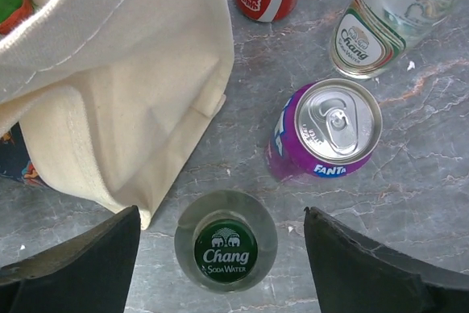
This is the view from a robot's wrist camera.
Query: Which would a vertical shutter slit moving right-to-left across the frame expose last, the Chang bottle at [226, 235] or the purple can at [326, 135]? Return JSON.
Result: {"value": "the Chang bottle"}
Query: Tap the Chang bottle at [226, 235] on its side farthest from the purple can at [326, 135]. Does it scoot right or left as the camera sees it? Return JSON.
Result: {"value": "right"}
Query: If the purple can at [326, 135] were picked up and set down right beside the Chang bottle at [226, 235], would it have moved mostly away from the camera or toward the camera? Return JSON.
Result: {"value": "toward the camera"}
